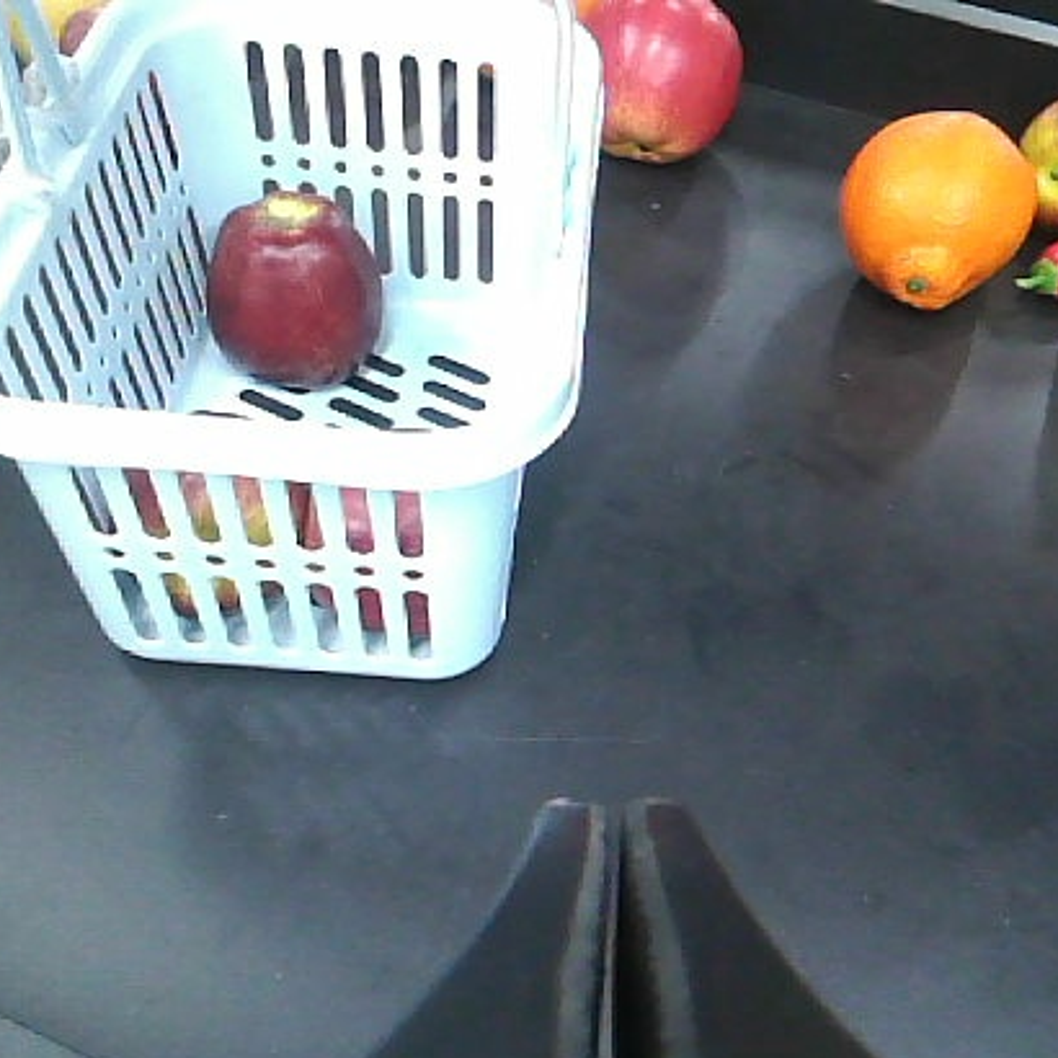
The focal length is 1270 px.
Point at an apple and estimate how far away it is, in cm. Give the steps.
Pixel: (295, 287)
Edges: (295, 192), (295, 385)
Apparent size = 385 - 192 = 193 px
True size ~ 8.1 cm
Depth = focal length * true size / apparent size = 1270 * 8.1 / 193 = 53.3 cm
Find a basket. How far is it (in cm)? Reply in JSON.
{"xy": [543, 249], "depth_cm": 43.9}
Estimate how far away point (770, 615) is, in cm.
52.4
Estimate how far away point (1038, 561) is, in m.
0.557
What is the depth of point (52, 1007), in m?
0.400
